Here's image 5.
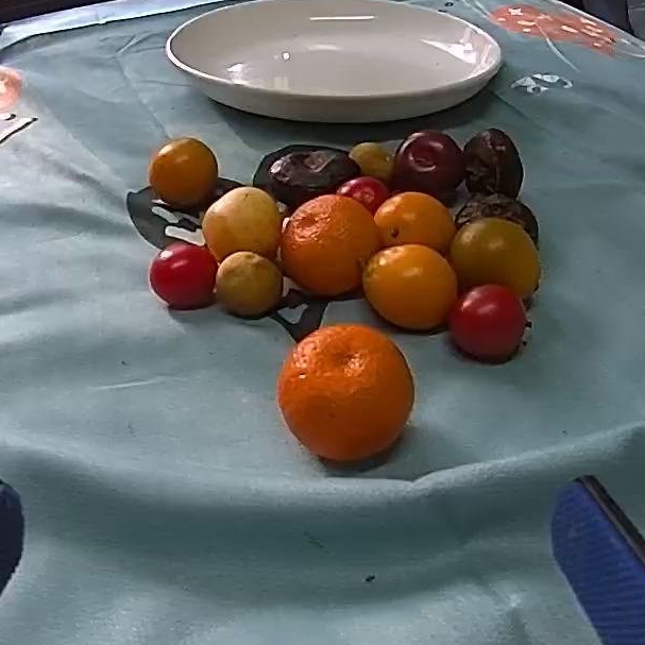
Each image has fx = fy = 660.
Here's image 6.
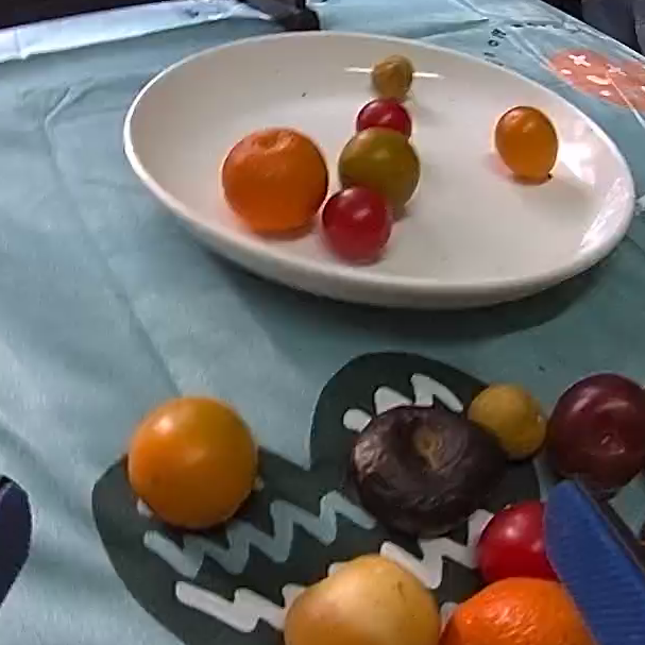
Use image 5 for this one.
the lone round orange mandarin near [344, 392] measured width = 4.6 centimetres.
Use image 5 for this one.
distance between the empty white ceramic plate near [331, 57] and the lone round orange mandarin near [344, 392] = 38.8 centimetres.
